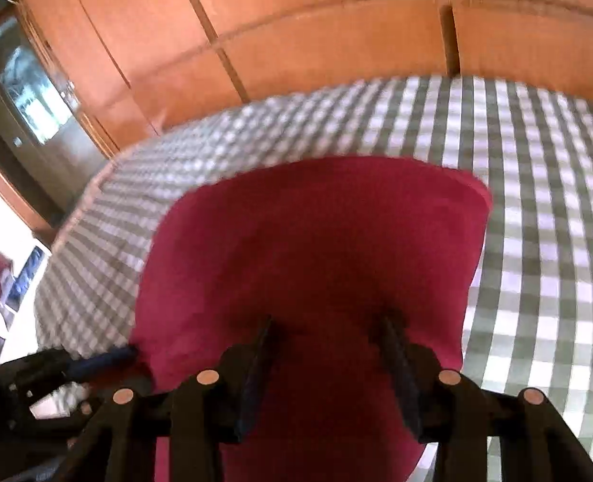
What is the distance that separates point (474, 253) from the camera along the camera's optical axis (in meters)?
0.144

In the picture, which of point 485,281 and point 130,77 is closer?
point 485,281

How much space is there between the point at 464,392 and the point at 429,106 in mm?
327

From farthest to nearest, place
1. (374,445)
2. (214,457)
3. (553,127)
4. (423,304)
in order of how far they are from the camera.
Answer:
1. (553,127)
2. (423,304)
3. (374,445)
4. (214,457)

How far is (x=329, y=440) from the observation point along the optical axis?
8.3 cm

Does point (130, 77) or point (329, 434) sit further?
point (130, 77)

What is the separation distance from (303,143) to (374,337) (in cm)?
27.2

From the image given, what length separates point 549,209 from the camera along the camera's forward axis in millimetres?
170

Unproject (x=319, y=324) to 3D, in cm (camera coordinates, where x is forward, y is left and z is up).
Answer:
(11.7, -0.9, -3.4)

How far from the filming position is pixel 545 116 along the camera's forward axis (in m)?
0.225

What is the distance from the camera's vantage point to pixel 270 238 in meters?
0.153

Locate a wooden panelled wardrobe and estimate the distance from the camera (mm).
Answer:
(350, 3), 333 mm

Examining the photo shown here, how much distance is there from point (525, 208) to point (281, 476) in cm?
23.8

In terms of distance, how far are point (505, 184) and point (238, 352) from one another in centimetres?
23.8

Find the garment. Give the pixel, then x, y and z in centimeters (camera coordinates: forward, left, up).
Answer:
(317, 241), at (14.2, -1.0, 0.0)

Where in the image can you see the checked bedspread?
(589, 241)

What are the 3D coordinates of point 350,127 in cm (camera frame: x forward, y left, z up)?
(32.2, -6.0, 13.2)

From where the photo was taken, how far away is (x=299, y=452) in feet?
0.268

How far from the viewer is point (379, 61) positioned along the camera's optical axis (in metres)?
0.382

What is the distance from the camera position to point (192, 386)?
0.069m
